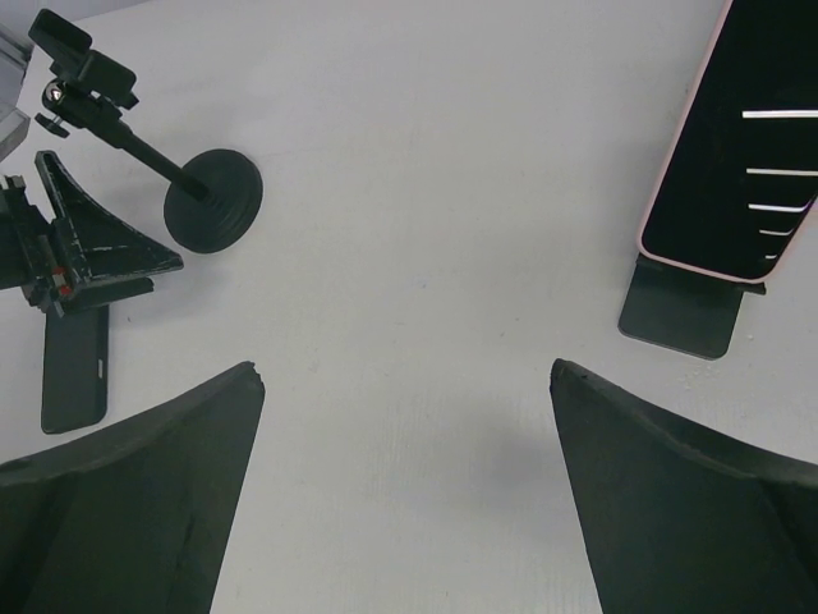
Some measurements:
Query: If the hand keeps moving straight where it points, how far until the fingertips are level with the pink phone? (Unit: m)
Result: 0.134 m
Query: How far should I advance the hand so its fingertips are level with the small prop? (Unit: m)
Result: 0.140 m
Query: Is the small prop located on the left relative to the gripper in this image? True or false?
Result: false
Query: If you want to line up with the pink phone, is it a left or a right move?
Result: right
